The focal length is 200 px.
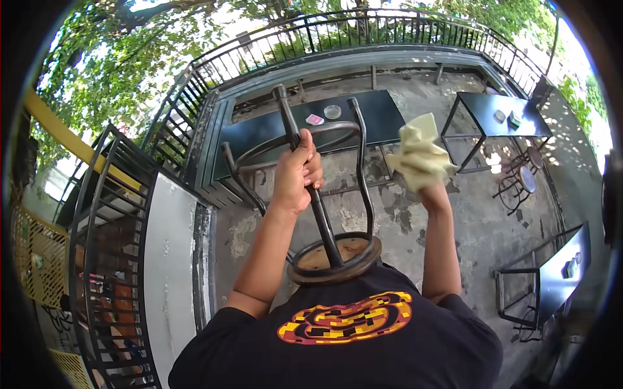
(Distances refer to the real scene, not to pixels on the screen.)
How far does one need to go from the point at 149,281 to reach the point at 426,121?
1.49 m

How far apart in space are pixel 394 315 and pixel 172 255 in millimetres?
1482

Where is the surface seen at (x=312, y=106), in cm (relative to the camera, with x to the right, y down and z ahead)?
(-0.4, -102.0, 205.4)

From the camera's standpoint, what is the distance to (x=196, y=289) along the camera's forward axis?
1339 mm

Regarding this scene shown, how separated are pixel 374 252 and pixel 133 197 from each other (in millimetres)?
1511

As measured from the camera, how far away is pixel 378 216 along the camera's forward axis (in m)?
1.53

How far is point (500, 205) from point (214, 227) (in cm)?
277.1

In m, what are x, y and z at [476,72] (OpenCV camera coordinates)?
(2.418, -1.853, 1.717)

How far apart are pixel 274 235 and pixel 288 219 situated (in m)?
0.04

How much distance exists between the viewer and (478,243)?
48.87 inches

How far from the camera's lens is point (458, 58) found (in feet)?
5.17

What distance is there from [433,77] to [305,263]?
2732 millimetres

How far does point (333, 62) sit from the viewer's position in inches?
77.25

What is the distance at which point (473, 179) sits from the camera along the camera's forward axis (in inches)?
55.88

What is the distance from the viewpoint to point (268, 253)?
0.35 metres

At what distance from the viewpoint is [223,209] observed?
5.964 ft

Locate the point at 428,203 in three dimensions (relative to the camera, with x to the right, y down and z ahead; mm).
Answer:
(234, 9, 355)

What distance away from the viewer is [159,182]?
1.10 meters
